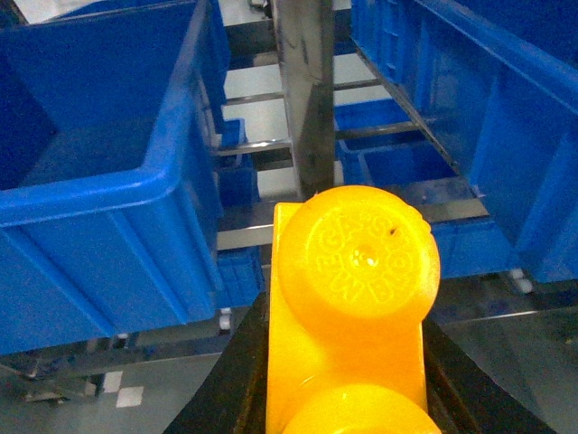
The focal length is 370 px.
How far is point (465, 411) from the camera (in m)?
0.062
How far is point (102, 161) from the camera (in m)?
0.594
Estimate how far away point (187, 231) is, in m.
0.264
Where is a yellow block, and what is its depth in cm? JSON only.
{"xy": [356, 262], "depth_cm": 6.5}
